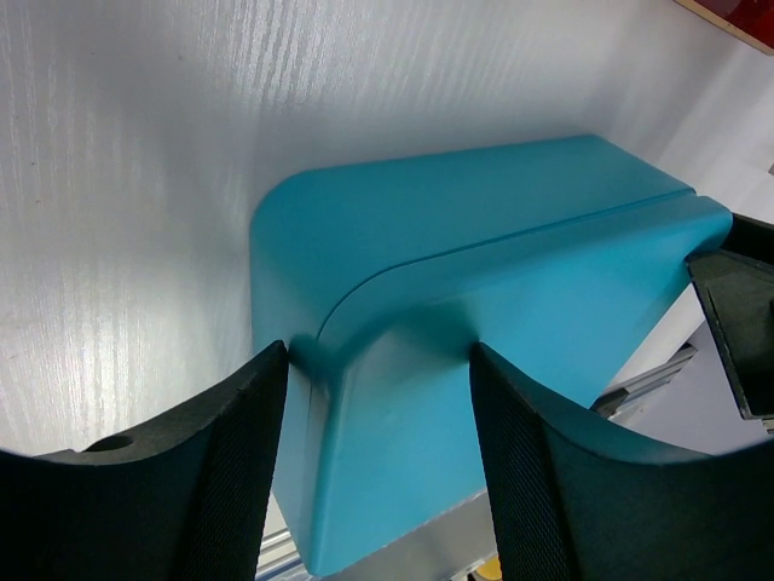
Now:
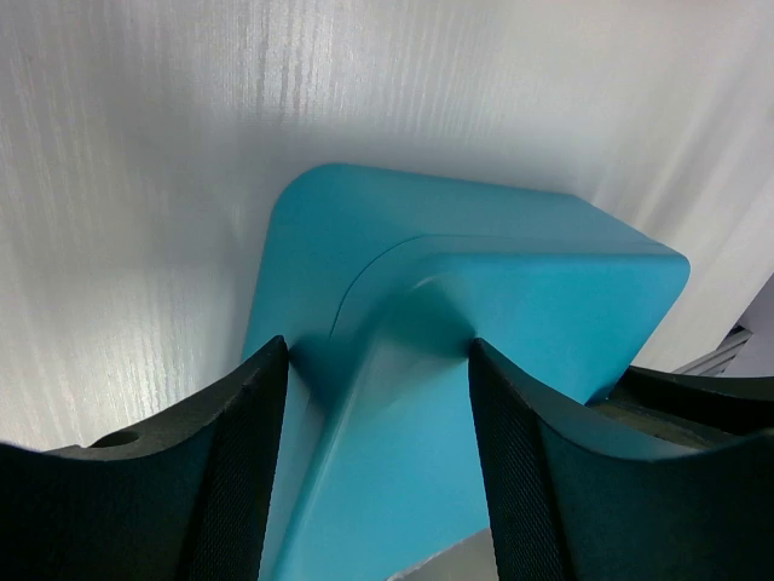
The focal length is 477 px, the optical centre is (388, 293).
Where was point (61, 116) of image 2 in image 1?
[190, 110]
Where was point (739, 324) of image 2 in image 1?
[689, 341]
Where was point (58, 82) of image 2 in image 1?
[196, 81]
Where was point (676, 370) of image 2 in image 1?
[629, 378]
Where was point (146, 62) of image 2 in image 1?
[270, 69]
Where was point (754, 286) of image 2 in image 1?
hidden
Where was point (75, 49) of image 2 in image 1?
[217, 53]
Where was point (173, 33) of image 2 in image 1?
[297, 46]
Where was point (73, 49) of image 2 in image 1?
[215, 53]
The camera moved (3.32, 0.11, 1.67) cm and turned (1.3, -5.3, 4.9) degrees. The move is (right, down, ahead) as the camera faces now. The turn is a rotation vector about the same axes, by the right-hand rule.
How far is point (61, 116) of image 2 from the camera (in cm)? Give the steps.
In image 1: (190, 110)
Lens distortion: small
Without the rotation = (190, 110) rotated by (-1.3, 5.3, -4.9) degrees = (228, 143)
Disparity in x = 228 - 61 = 167 px
Pixels from centre = 228 - 388 = -160 px
Depth = (focal length × move right - pixels from centre × move ahead) / disparity = (477 × 3.32 - (-160) × 1.67) / 167 = (1583.64 - (-267.2)) / 167 = 1850.84 / 167 = 11.1 cm
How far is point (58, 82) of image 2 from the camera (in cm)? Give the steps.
In image 1: (196, 81)
Lens distortion: small
Without the rotation = (196, 81) rotated by (-1.3, 5.3, -4.9) degrees = (231, 115)
Disparity in x = 231 - 58 = 173 px
Pixels from centre = 231 - 388 = -157 px
Depth = (focal length × move right - pixels from centre × move ahead) / disparity = (477 × 3.32 - (-157) × 1.67) / 173 = (1583.64 - (-262.19)) / 173 = 1845.83 / 173 = 10.7 cm
